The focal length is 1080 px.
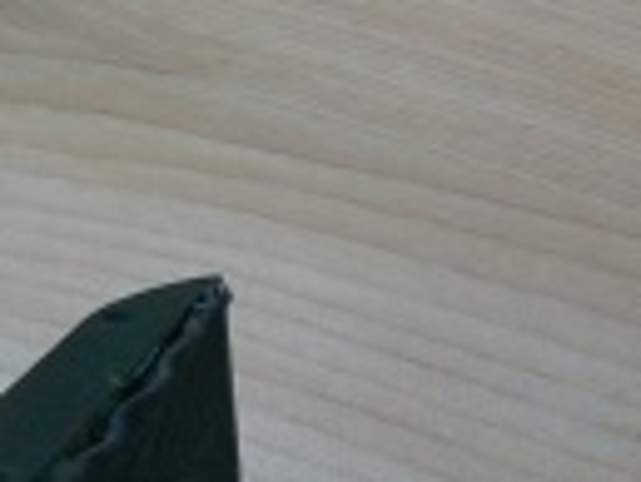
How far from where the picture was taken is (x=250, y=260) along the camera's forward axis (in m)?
0.19

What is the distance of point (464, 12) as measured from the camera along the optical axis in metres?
0.23

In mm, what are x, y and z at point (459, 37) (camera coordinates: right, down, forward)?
(29, -42, 220)

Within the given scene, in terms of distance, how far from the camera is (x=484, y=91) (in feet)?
0.69

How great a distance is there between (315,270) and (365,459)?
0.123ft

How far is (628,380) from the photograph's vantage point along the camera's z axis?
0.543 ft

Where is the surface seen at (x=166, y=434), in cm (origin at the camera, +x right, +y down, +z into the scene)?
(-1.1, 1.5, 8.5)

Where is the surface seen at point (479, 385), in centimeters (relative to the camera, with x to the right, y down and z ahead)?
(2.6, 2.3, 16.9)

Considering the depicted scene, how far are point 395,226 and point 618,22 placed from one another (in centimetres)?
6.9

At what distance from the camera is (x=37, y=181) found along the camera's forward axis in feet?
0.69

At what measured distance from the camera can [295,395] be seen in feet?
0.57

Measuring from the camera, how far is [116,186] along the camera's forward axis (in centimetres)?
20.6

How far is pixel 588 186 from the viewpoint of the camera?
0.628 ft

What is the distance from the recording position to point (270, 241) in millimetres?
194
